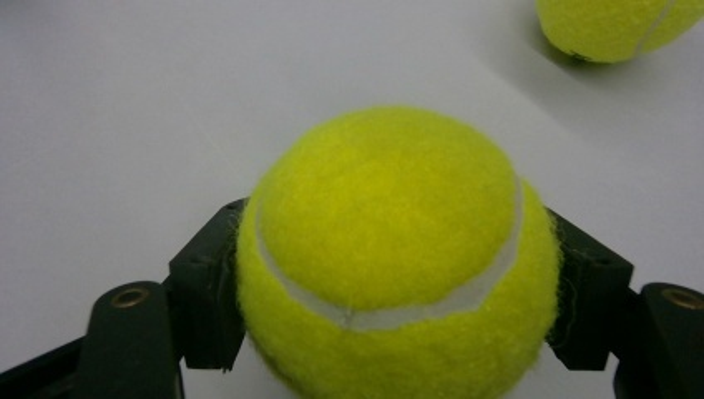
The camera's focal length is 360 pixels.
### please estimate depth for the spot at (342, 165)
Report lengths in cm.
7.1cm.

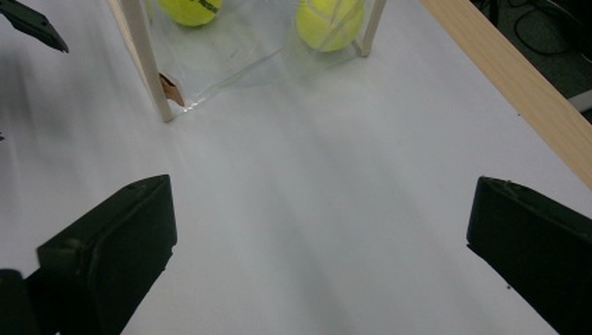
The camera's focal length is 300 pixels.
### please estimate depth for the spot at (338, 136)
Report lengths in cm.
29.4cm.

